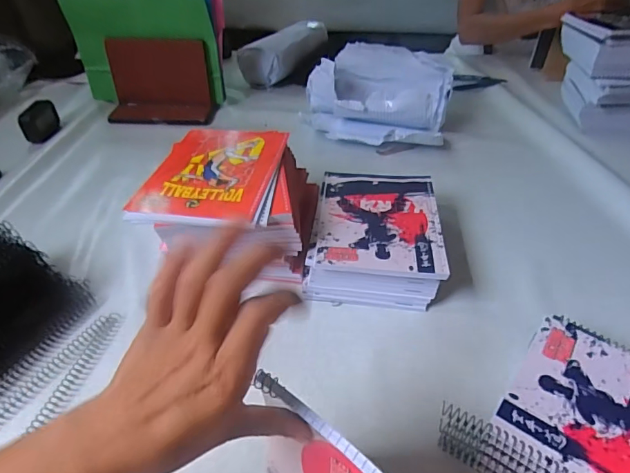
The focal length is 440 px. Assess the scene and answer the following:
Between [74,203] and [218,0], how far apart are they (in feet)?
1.48

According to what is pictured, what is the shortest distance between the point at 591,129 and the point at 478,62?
36.9 centimetres

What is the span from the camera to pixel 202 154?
0.57m

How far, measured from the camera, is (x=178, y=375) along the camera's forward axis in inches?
9.01

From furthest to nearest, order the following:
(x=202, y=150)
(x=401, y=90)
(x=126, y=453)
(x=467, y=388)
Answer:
(x=401, y=90)
(x=202, y=150)
(x=467, y=388)
(x=126, y=453)

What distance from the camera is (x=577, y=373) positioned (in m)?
0.39

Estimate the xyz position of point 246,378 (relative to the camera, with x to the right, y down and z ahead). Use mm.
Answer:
(-36, 74, 231)

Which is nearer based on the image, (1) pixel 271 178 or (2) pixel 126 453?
(2) pixel 126 453

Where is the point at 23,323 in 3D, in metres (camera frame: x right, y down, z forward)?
(-0.319, 0.095, 0.482)

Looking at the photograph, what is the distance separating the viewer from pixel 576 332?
16.70 inches

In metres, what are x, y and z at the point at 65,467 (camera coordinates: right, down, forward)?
(-0.122, 0.113, 0.216)

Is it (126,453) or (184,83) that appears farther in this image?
(184,83)

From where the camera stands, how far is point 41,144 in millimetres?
810

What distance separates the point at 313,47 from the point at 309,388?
2.907 feet

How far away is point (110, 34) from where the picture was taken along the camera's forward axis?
0.84 m

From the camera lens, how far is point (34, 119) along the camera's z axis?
80.2 centimetres

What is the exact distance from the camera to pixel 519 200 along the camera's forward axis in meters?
0.66

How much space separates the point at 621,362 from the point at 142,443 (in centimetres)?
40.4

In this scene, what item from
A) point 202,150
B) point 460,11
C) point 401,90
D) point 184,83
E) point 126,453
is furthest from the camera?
point 460,11

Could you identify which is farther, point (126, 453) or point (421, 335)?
point (421, 335)

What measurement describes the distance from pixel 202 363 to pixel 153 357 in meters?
0.03

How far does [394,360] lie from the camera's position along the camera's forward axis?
0.46m

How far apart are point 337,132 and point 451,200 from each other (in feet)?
0.84
